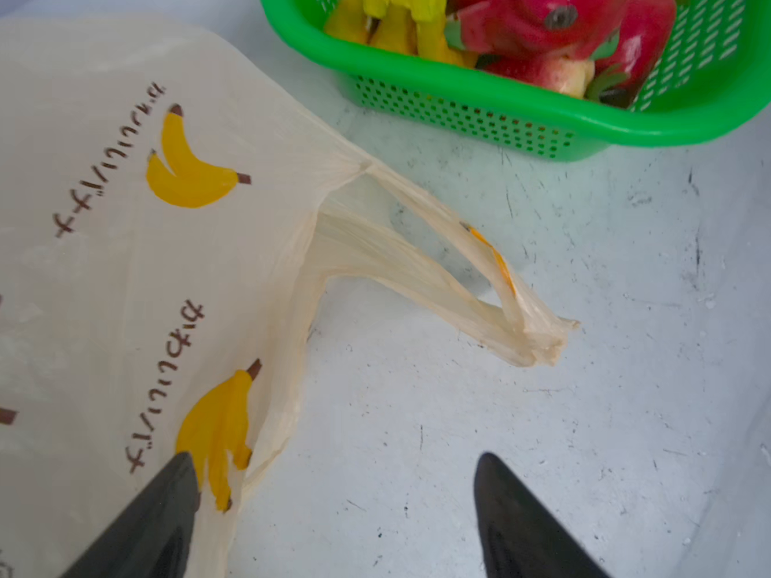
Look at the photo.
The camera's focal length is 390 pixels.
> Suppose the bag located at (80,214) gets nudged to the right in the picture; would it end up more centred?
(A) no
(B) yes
(B)
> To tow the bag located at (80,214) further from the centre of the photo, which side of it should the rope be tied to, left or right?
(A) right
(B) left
(B)
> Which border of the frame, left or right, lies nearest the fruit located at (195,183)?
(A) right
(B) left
(B)
